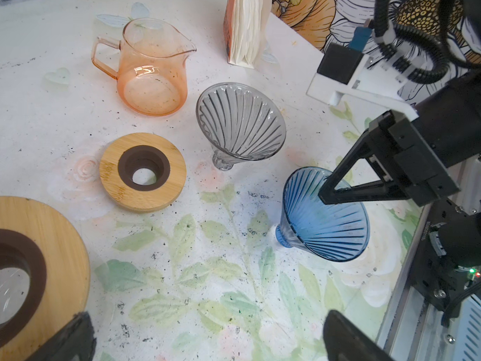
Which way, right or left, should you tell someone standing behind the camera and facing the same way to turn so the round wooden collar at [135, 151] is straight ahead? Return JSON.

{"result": "left"}

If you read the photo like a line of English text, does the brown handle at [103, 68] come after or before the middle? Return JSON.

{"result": "before"}

